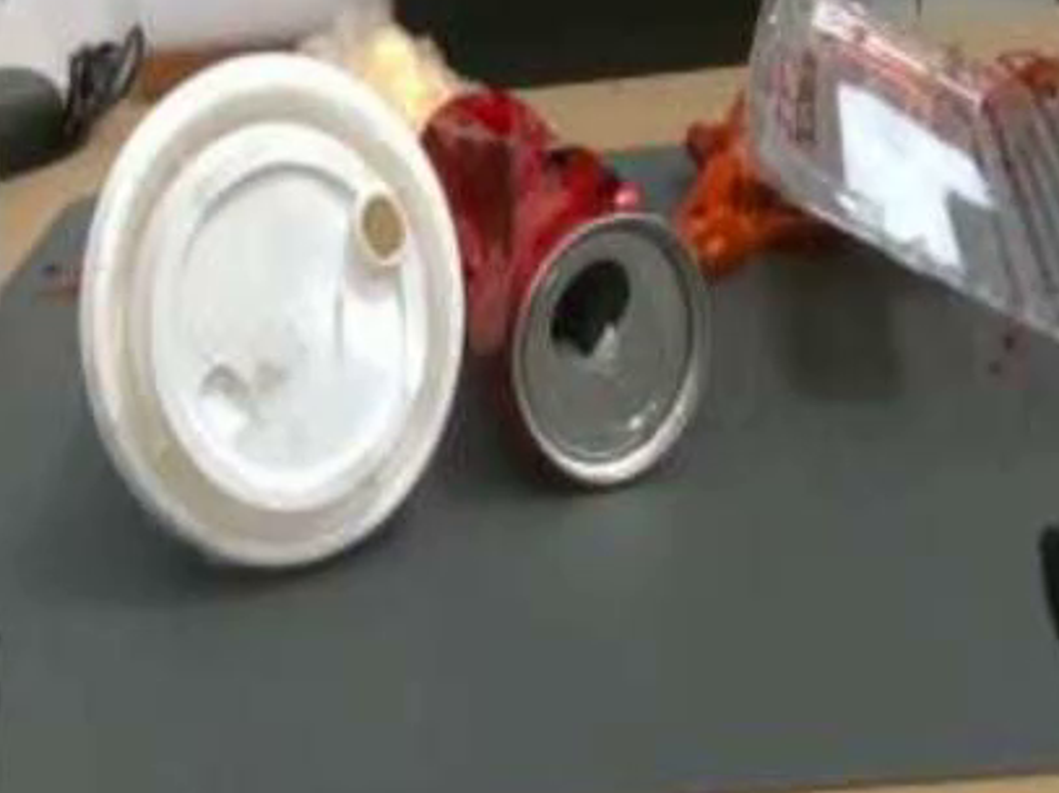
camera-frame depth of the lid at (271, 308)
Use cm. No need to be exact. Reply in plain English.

The estimated depth of the lid at (271, 308) from the camera is 28 cm.

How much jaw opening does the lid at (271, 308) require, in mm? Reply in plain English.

A grasp on the lid at (271, 308) requires a jaw opening of about 86 mm.

